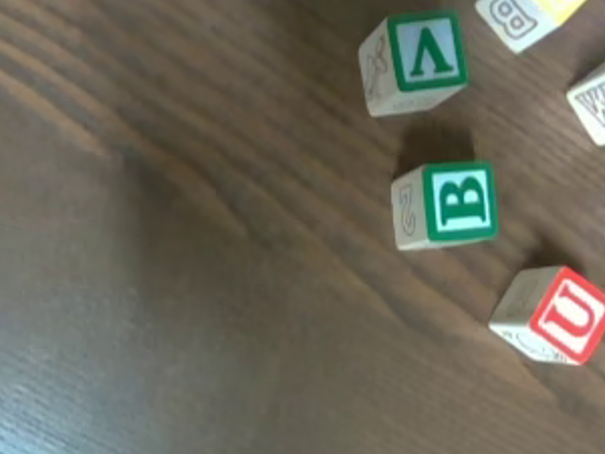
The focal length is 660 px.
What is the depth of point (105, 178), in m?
0.265
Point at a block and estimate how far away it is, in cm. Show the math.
Location: (553, 313)
Edge pixels: (509, 286), (597, 344)
Size in pixels = sqrt((597 - 509)**2 + (344 - 286)**2) = 105 px
Real size ~ 4.1 cm
Distance from the camera = focal length * real size / size in pixels = 660 * 4.1 / 105 = 25.8 cm
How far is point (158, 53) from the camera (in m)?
0.267
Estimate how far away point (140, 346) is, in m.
0.268
